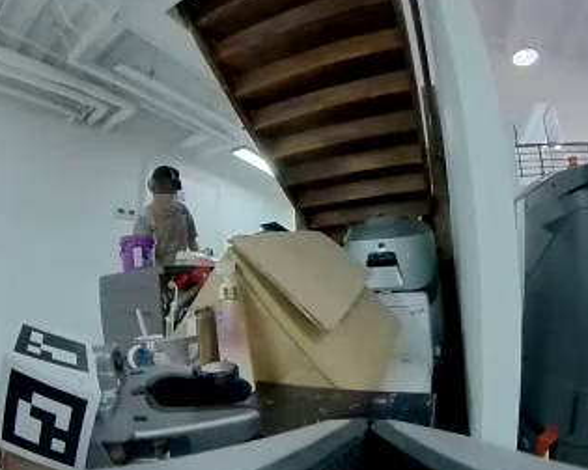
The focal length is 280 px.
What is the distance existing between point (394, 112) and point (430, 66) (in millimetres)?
487

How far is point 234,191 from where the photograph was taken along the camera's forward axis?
3.841m

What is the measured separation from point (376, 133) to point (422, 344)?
1.477 meters

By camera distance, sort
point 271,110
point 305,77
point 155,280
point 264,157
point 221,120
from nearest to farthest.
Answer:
point 155,280 < point 305,77 < point 271,110 < point 264,157 < point 221,120

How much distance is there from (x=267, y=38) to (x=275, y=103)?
0.494m

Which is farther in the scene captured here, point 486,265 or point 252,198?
point 252,198

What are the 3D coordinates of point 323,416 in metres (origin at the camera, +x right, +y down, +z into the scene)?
(0.034, 0.280, 0.381)

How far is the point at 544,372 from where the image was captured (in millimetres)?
522

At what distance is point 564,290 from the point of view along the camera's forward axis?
1.651 ft

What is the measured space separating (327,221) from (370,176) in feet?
2.039

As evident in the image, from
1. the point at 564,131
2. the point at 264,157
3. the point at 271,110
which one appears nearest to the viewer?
the point at 271,110

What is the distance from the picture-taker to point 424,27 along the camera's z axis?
5.175 ft

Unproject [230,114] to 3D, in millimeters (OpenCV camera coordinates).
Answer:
(-641, -1167, 2799)

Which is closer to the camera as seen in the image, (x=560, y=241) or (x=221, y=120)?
(x=560, y=241)

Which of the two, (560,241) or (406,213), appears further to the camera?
(406,213)

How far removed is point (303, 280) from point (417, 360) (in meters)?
0.660

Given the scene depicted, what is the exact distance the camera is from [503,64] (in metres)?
3.887

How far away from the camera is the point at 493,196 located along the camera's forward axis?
1.791ft

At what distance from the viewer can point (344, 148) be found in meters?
2.107

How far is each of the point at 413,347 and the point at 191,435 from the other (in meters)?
0.957

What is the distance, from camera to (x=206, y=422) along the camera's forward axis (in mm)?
183

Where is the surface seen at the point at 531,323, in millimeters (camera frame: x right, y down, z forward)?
(704, 250, 620)

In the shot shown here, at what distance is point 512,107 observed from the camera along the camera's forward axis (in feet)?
12.683
